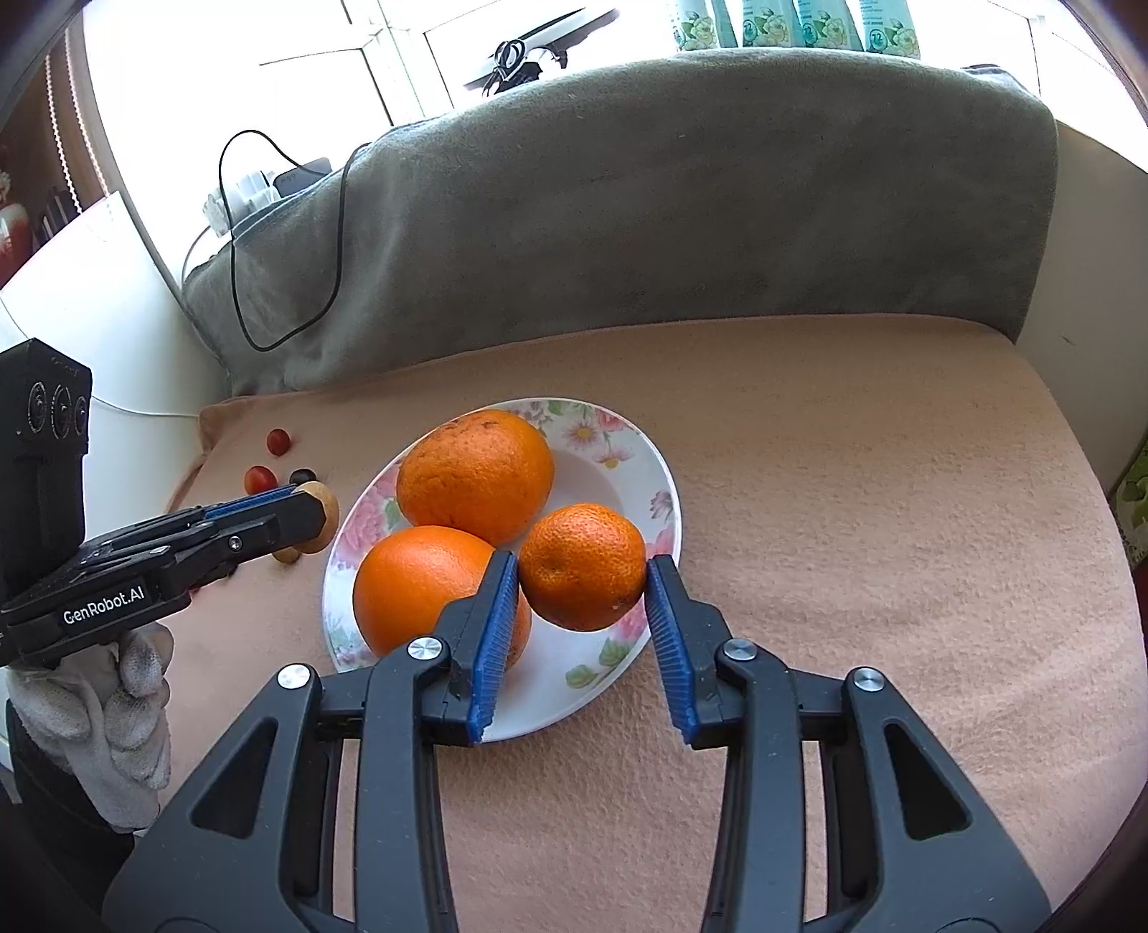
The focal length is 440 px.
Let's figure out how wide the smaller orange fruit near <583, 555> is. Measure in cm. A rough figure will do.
3

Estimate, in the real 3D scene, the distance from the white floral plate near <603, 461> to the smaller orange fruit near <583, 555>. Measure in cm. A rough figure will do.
11

